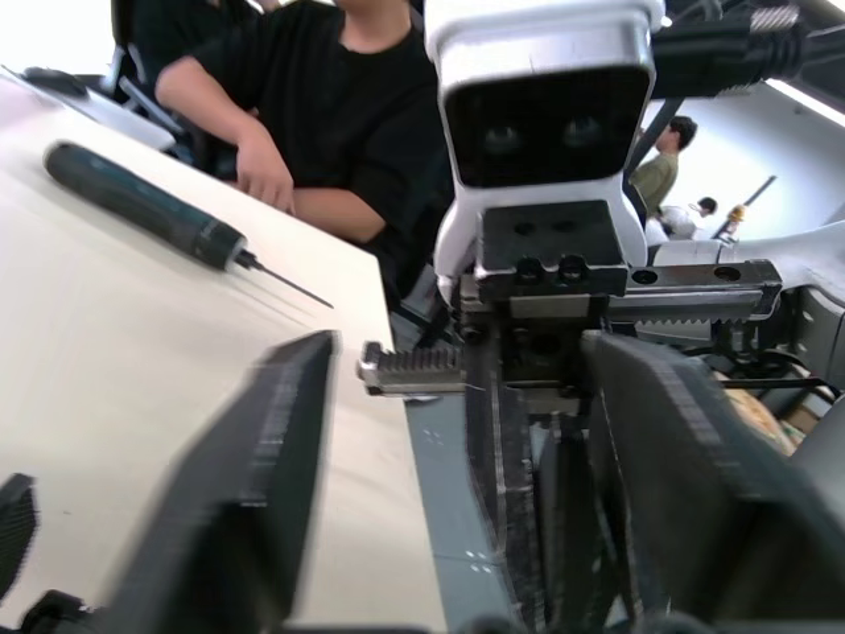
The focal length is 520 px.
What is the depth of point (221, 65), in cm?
98.8
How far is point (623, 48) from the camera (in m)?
0.097
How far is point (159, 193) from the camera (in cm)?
45.7
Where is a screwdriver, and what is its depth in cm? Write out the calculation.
Location: (145, 209)
Edge pixels: (178, 250), (200, 210)
Span in pixels = √((200 − 178)² + (250 − 210)²) = 46 px
Actual span ≈ 4.2 cm
Depth = focal length × actual span / span in pixels = 520 × 4.2 / 46 = 47.5 cm
